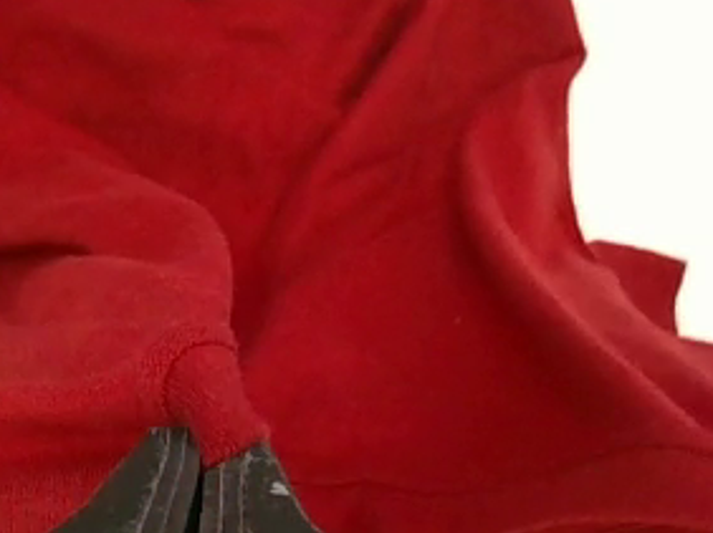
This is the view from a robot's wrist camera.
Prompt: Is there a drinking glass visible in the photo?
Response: No, there is not.

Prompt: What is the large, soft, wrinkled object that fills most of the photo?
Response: It is a piece of red fabric, possibly a garment such as a t-shirt.

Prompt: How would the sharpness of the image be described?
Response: Somewhat soft and slightly blurry.

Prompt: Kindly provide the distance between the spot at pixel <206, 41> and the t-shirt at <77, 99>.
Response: 5.8 cm

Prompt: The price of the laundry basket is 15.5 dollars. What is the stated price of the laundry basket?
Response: 15.5 dollars.

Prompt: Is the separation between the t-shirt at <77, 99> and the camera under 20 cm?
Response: no

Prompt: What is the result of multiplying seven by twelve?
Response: Seven multiplied by twelve equals eighty-four.

